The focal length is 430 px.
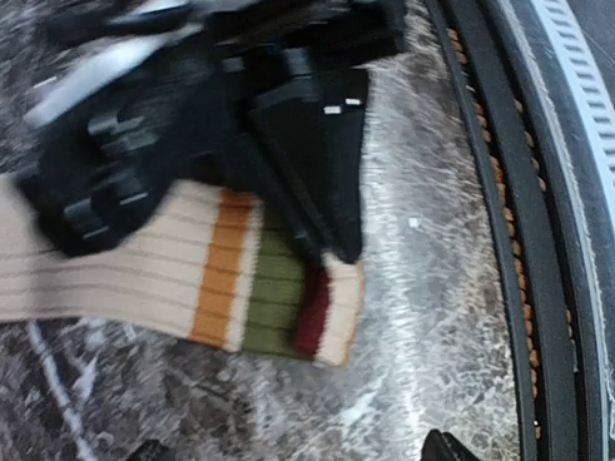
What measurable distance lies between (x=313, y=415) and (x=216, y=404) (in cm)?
4.3

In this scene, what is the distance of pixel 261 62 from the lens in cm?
12.7

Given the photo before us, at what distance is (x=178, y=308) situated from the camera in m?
0.177

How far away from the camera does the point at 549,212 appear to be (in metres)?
0.214

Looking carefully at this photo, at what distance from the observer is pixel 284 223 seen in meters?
0.162

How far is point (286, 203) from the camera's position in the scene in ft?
0.512

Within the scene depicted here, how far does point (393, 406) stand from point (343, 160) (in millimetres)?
111

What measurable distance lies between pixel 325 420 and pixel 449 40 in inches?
8.52

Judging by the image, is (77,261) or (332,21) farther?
(77,261)

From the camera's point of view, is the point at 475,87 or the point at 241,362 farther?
the point at 475,87

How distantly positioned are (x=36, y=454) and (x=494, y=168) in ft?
0.902

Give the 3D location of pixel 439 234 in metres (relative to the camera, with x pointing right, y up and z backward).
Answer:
(0.064, -0.002, -0.202)

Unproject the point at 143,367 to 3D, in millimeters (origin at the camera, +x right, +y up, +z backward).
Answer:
(-72, -60, -173)

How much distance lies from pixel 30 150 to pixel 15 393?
0.122 m

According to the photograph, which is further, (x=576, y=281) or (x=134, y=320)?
(x=576, y=281)

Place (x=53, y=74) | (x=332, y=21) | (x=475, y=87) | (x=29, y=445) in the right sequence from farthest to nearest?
(x=475, y=87) → (x=53, y=74) → (x=29, y=445) → (x=332, y=21)

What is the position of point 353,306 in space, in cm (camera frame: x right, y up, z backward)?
(1.8, -3.0, -16.7)

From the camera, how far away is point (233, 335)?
0.175 m

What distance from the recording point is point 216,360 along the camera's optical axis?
17.8 centimetres

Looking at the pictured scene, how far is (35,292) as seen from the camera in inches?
6.79

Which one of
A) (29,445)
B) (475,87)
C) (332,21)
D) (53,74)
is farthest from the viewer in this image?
(475,87)

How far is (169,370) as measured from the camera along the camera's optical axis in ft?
0.572

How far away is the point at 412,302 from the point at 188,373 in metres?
0.106
